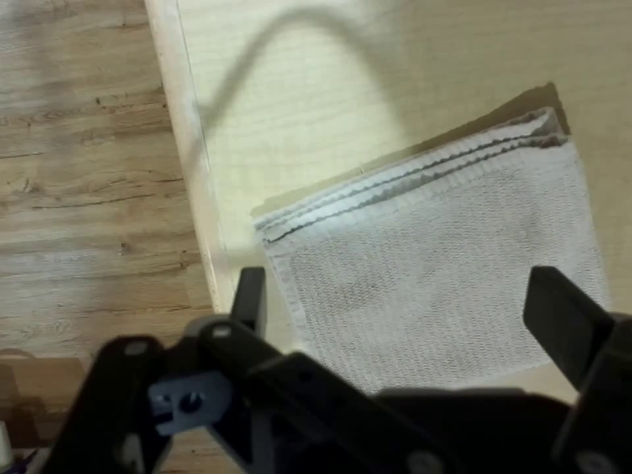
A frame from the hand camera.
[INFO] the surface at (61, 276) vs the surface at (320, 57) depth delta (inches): 39
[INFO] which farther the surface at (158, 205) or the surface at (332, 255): surface at (158, 205)
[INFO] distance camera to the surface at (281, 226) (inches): 13
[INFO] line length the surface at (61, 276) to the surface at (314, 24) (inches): 48
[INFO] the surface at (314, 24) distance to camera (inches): 12
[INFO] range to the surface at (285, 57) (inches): 12
